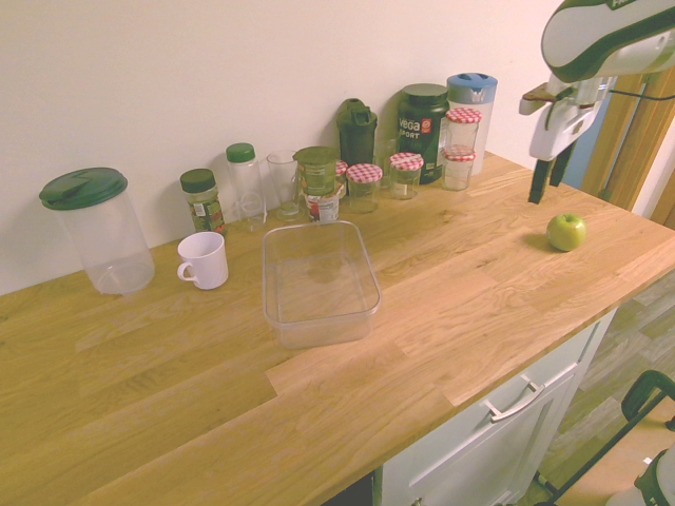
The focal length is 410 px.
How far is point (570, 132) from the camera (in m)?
0.63
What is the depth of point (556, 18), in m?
0.49
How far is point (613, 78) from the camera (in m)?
0.59
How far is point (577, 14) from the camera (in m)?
0.47
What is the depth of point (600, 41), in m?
0.45
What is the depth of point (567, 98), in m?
0.60
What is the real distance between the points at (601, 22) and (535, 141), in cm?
19.4
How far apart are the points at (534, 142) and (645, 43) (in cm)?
17.5
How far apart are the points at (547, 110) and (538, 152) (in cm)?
6.0
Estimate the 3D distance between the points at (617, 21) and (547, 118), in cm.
17.0
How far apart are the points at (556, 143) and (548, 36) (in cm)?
15.8
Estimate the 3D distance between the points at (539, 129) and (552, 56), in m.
0.12
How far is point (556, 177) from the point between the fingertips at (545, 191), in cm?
4.2
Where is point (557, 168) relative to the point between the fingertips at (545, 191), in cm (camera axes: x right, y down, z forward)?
2.5, -4.3, 0.7
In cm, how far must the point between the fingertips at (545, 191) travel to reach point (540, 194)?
5.2
